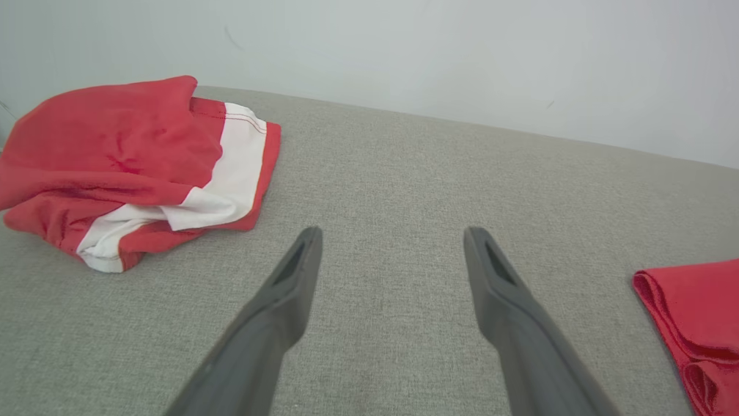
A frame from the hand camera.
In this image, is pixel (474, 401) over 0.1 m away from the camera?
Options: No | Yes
Yes
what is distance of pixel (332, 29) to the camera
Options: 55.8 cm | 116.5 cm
55.8 cm
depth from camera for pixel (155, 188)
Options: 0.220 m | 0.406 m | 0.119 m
0.220 m
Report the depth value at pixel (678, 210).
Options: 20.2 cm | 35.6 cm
35.6 cm
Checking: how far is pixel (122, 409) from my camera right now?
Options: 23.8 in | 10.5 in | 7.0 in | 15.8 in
7.0 in
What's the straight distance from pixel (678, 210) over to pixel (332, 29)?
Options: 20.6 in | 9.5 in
20.6 in
